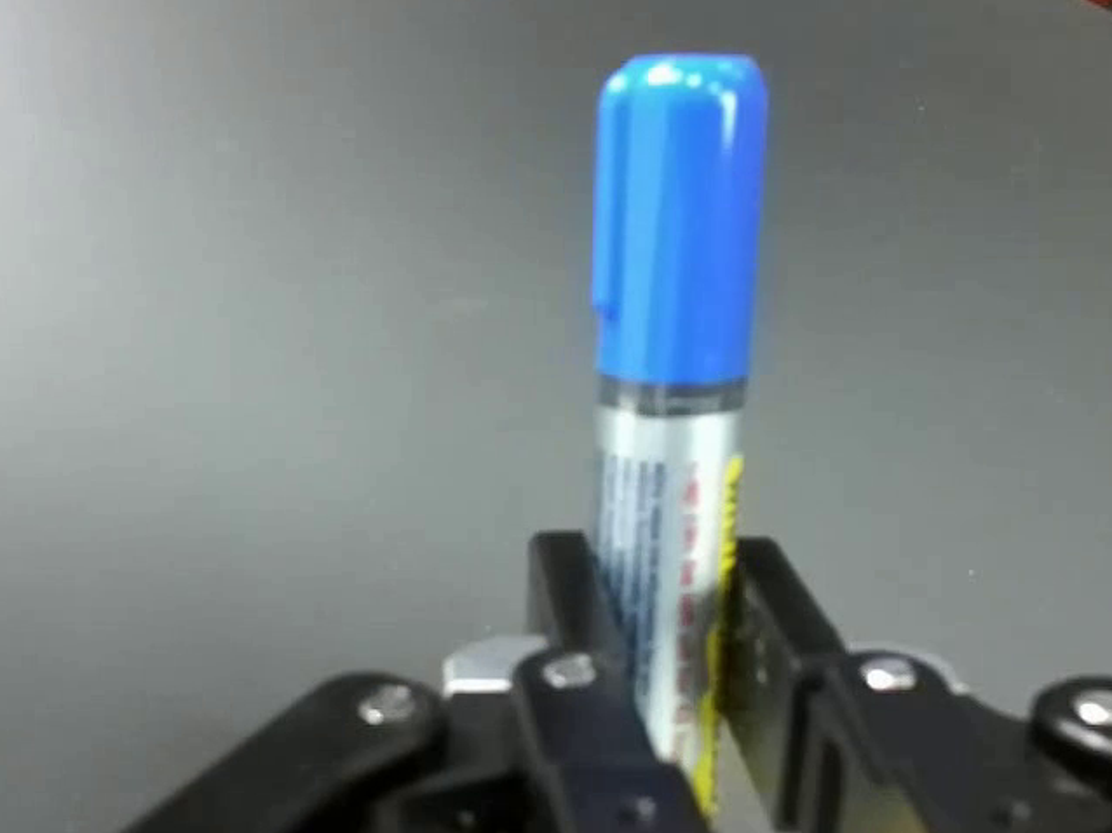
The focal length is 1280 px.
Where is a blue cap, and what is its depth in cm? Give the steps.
Pixel: (684, 100)
Endpoints: (670, 383), (685, 54)
Size in pixels = √((685 − 670)² + (383 − 54)²) = 329 px
Physical size ≈ 3.7 cm
Distance = focal length × physical size / size in pixels = 1280 × 3.7 / 329 = 14.4 cm
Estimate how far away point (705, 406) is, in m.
0.150
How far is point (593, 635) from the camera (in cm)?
14.0
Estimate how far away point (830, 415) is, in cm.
36.2
